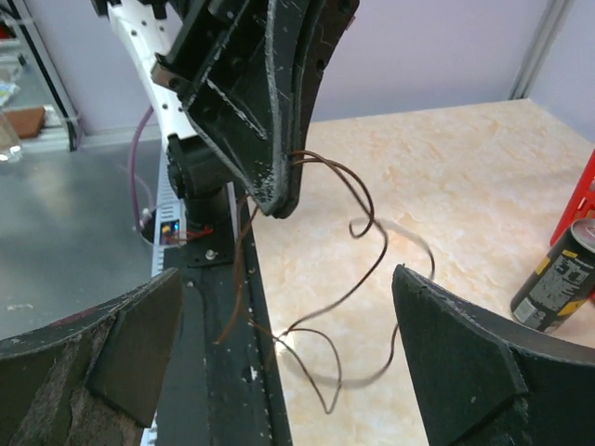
Input: Tell me: the spot at (495, 145) or the spot at (129, 51), which is nearer the camera?
Output: the spot at (129, 51)
Input: What's the 3D distance the spot at (588, 142) to the spot at (102, 124)?
Output: 990 mm
Input: How far does the spot at (102, 124) lie from the point of view of this shot?
Output: 738 mm
